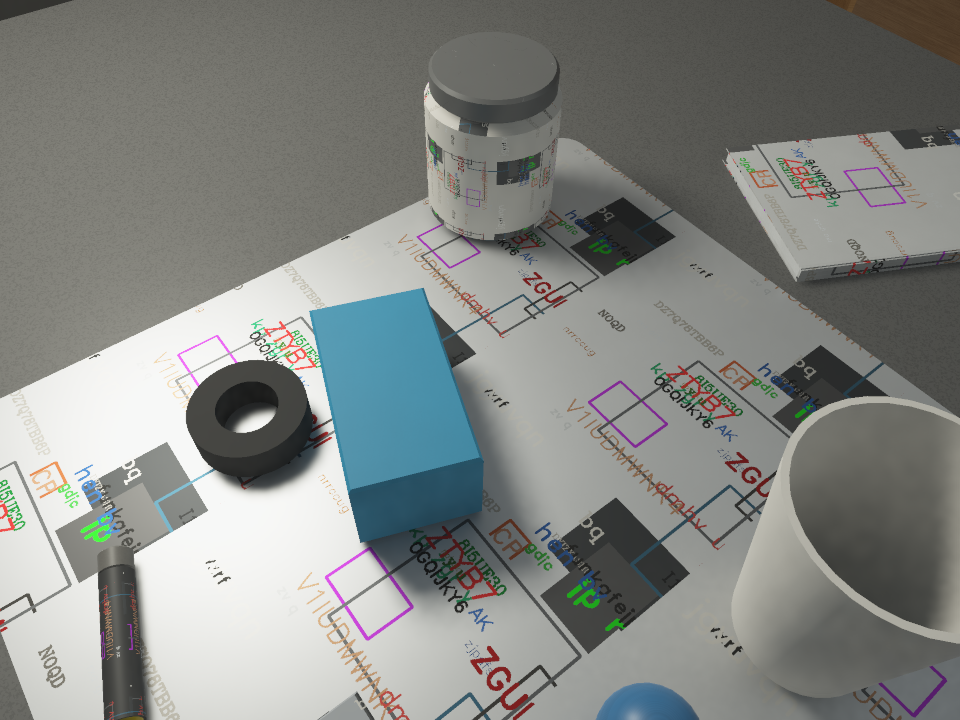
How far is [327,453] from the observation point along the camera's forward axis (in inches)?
15.56

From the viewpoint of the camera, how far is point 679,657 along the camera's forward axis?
0.333m

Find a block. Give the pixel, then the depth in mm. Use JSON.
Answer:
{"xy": [397, 415], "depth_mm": 350}

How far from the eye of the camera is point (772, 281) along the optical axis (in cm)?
47.8

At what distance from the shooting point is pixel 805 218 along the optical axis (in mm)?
499

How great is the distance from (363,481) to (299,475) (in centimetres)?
7.2

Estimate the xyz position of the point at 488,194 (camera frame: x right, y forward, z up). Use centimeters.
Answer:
(0.5, 46.0, 10.0)

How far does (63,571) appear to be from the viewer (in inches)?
13.92

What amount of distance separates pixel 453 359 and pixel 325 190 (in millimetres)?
175

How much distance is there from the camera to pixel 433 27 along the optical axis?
0.665 meters

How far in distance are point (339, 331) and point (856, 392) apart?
0.938 ft

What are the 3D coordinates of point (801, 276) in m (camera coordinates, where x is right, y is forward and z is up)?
(0.201, 0.475, 0.052)

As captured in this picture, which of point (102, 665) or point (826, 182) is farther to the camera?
point (826, 182)

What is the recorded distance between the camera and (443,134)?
44.0 centimetres

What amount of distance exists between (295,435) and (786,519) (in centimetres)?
23.5

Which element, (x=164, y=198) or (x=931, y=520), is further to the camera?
(x=164, y=198)

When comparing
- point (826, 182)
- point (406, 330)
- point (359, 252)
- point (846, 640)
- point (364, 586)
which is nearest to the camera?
point (846, 640)

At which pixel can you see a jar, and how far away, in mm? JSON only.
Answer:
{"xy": [492, 134], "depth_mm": 428}

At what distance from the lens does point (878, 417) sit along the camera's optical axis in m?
0.288
